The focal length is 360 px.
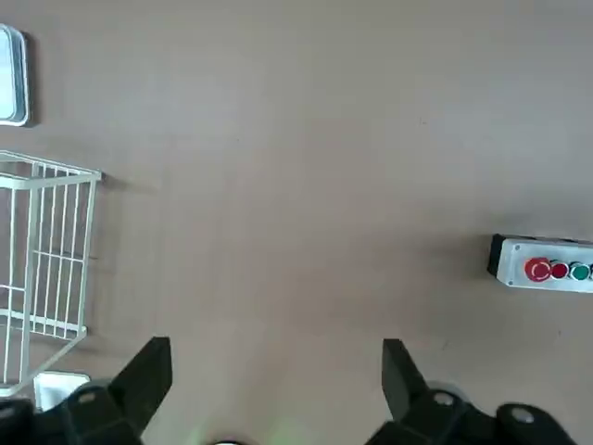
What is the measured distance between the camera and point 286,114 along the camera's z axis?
1.922 feet

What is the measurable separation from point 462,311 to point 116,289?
63.3cm

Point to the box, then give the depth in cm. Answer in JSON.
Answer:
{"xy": [541, 272], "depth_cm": 54.1}

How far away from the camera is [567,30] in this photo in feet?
1.794

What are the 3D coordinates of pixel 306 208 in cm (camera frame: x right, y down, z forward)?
(1.4, -3.3, 61.6)

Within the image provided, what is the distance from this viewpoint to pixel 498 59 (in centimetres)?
55.8

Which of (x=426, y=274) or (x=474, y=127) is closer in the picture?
(x=474, y=127)

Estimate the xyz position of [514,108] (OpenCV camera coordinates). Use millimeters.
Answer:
(348, -191, 573)

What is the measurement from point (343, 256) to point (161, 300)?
0.342 m

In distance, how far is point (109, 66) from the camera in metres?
0.579

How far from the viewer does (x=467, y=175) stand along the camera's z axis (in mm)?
598

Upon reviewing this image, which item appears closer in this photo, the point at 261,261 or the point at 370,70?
the point at 370,70

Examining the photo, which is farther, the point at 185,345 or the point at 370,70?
the point at 185,345

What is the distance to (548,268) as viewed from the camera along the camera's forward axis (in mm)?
535

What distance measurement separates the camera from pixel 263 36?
56.3 cm

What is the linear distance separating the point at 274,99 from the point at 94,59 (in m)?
0.300

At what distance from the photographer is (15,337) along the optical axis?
685 millimetres

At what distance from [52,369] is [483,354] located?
32.51 inches
